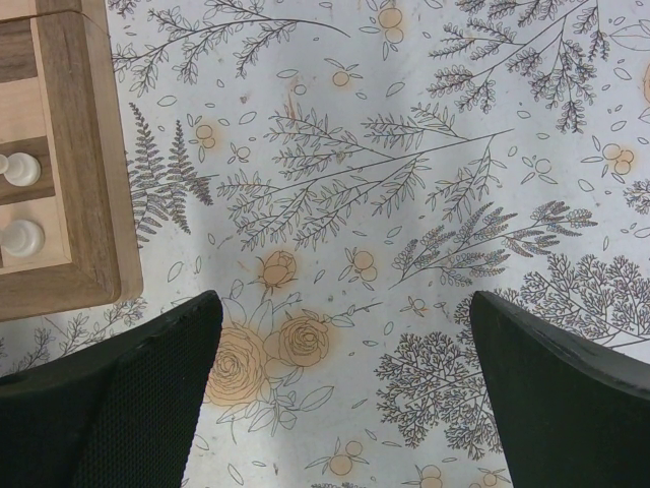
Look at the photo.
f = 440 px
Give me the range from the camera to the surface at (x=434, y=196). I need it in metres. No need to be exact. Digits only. 0.23
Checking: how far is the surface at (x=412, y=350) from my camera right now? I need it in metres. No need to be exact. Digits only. 0.23
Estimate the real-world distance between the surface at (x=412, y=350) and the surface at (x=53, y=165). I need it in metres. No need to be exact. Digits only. 0.20
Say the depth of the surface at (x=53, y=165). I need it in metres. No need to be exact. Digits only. 0.22
